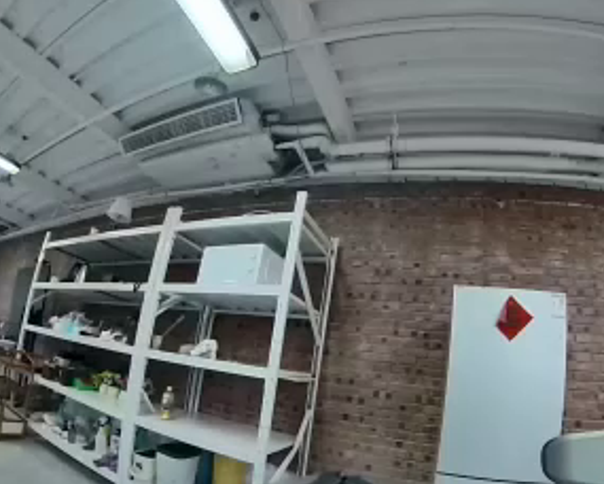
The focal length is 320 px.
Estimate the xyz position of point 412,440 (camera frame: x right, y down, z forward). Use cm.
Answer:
(65.6, 116.8, 158.7)

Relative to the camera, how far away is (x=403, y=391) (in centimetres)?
173.8

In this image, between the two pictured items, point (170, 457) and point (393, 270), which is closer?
point (170, 457)

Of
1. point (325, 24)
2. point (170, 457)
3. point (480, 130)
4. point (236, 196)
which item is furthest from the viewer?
point (236, 196)

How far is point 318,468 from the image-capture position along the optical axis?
170.6cm

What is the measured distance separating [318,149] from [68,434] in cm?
288.1

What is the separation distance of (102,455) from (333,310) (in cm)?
197.3

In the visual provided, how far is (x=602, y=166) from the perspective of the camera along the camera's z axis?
158.5 cm

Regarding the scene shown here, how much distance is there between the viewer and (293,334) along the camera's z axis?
2.184 meters

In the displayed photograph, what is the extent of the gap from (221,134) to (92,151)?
1864 mm

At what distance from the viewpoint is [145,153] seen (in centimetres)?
280.6

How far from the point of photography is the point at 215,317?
97.02 inches

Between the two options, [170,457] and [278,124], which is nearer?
[170,457]

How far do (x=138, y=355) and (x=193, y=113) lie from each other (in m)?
1.707

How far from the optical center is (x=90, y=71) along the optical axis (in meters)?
2.242

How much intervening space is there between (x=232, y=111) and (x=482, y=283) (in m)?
2.011

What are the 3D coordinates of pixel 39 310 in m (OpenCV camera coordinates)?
(-2.967, 0.609, 3.057)

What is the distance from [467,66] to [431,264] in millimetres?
1271

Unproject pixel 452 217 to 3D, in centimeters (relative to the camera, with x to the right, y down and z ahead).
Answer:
(103.6, -20.2, 212.0)

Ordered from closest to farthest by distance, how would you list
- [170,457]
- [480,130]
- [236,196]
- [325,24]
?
1. [170,457]
2. [325,24]
3. [480,130]
4. [236,196]

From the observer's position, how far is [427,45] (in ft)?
5.712

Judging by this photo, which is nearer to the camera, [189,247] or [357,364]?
[357,364]

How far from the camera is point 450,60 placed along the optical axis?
5.847 feet
